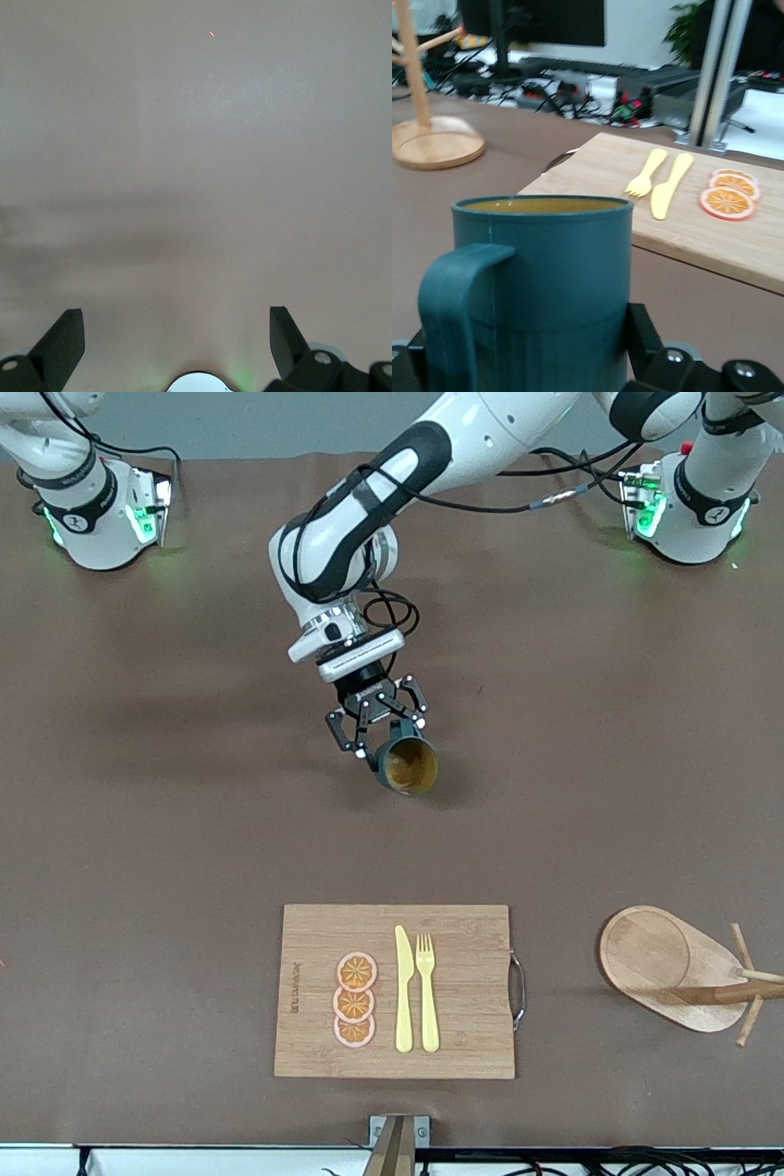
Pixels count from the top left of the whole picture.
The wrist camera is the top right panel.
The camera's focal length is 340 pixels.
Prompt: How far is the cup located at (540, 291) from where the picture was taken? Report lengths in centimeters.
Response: 11.0 cm

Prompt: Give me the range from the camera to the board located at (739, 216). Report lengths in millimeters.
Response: 372 mm

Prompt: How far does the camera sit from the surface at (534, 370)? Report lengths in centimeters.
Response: 11.3 cm

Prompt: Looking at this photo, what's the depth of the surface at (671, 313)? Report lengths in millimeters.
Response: 280 mm

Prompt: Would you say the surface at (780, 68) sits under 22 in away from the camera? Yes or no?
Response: No

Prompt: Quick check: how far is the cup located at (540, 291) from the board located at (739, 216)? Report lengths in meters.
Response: 0.316 m

